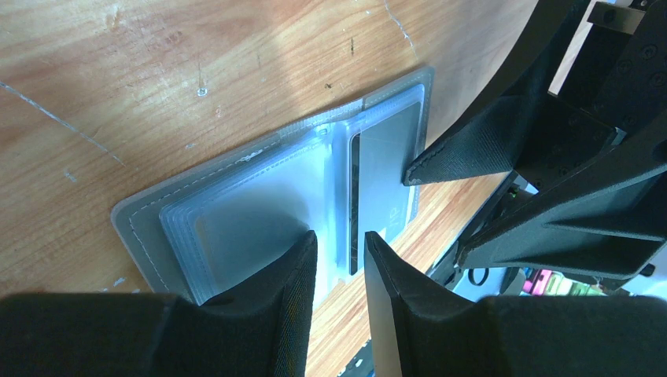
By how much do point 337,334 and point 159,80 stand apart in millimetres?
205

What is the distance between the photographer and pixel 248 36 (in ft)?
0.33

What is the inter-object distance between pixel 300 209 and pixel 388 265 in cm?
4.9

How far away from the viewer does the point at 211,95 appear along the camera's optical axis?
100 millimetres

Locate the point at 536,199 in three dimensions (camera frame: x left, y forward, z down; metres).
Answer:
(-0.078, 0.135, 0.003)

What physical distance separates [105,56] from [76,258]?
54 mm

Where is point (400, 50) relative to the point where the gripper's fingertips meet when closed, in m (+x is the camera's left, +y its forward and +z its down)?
(-0.029, 0.010, -0.085)

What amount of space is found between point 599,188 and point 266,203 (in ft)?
0.40

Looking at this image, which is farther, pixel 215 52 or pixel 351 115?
pixel 351 115

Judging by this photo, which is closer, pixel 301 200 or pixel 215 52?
pixel 215 52

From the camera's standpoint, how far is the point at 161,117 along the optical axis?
9.2cm

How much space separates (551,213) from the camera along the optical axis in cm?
13.2

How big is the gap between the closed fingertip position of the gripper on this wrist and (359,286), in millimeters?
95

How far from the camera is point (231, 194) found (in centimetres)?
10.9

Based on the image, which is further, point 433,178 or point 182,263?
point 433,178

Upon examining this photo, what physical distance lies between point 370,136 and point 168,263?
9.5 centimetres

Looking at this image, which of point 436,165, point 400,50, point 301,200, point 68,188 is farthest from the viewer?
point 436,165

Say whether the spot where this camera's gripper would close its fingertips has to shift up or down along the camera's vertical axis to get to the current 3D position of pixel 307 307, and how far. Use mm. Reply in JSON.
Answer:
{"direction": "down", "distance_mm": 20}

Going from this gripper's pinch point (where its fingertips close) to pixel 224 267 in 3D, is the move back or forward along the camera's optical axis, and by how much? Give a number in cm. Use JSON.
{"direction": "back", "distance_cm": 3.4}

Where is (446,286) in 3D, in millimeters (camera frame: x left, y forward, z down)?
(-123, 391, 109)

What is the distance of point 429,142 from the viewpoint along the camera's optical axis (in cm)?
22.0

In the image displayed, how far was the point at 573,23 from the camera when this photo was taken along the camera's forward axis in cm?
15.8

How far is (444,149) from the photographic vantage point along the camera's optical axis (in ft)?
0.59

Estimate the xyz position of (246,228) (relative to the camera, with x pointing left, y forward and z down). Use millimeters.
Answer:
(32, 118, 13)

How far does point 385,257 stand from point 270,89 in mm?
67

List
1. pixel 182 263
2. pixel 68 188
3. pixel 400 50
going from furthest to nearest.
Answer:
pixel 400 50, pixel 182 263, pixel 68 188

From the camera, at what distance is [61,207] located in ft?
0.27
